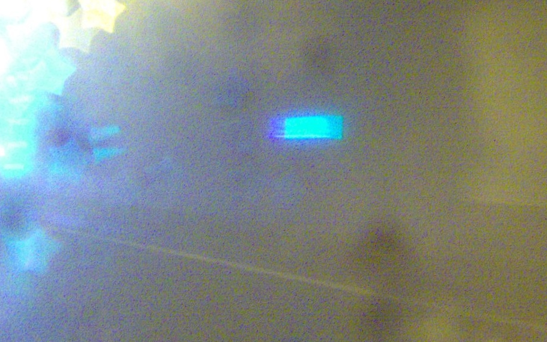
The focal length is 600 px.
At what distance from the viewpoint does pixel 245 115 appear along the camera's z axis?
8739 millimetres

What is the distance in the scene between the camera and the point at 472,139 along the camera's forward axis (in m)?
6.45

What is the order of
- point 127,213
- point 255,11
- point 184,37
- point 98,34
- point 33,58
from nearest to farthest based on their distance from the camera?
1. point 255,11
2. point 184,37
3. point 127,213
4. point 98,34
5. point 33,58

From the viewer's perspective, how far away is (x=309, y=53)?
309 inches

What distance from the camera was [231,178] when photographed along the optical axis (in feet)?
29.1

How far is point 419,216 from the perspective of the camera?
682 cm

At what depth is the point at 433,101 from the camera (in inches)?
266

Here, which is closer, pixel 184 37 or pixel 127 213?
pixel 184 37

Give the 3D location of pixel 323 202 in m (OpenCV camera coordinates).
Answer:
(0.64, 0.39, 7.69)

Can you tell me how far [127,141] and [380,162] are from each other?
17.1 ft

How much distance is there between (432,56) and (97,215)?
6.68 meters

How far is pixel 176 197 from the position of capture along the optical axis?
31.6 ft

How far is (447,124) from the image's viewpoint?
6.65m

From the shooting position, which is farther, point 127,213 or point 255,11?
point 127,213

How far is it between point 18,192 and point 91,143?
4.31m

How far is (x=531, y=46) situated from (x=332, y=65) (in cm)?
248

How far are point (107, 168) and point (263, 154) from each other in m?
3.90

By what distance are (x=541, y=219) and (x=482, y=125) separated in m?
1.10

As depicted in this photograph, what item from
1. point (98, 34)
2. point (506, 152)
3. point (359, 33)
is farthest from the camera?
point (98, 34)

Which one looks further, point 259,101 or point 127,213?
point 127,213

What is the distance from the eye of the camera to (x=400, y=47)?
6995 millimetres

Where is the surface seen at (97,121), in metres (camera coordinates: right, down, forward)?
(-3.35, -0.92, 11.43)

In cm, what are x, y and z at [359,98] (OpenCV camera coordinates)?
(107, -88, 741)
